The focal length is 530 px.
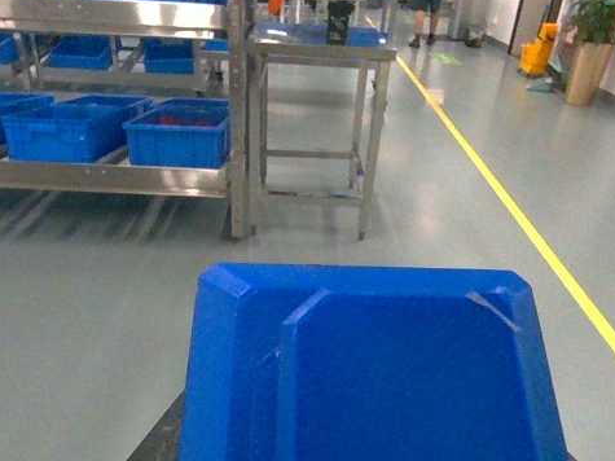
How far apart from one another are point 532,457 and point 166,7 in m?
1.824

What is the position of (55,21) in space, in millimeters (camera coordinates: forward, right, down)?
(1682, -797, -659)

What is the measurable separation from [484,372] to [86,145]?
6.861 ft

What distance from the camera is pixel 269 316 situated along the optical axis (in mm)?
65

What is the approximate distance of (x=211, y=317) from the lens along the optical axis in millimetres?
66

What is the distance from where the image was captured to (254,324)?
2.54 inches

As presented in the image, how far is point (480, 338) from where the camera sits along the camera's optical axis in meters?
0.065

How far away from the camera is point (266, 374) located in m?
0.062

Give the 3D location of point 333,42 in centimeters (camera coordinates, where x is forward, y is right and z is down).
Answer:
(200.2, 9.5, -70.0)

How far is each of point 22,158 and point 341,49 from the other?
1.246 m

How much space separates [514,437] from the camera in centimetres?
6.2

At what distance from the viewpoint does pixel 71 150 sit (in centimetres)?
195.6

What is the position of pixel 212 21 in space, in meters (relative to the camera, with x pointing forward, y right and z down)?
(1.692, -0.299, -0.658)

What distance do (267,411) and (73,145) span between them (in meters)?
2.104

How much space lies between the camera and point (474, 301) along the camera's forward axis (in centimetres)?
6.6

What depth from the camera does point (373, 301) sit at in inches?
2.53
